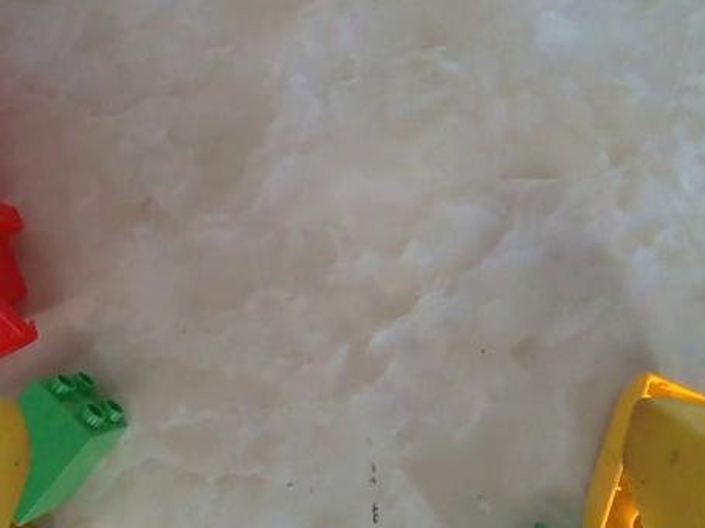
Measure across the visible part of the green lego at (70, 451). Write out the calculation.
Actual span ≈ 4.5 cm
Opposite edges: (69, 496), (73, 375)
Span in pixels = √((73 - 69)² + (496 - 375)²) = 121 px
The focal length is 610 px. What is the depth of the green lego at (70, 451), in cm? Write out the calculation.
Distance from the camera = focal length · actual span / span in pixels = 610 · 4.5 / 121 = 22.7 cm
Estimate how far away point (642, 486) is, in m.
0.090
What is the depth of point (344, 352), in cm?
24.2
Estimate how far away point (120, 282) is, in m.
0.257
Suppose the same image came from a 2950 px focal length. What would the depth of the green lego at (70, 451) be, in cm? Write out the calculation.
Distance from the camera = focal length · actual span / span in pixels = 2950 · 4.5 / 121 = 109.7 cm
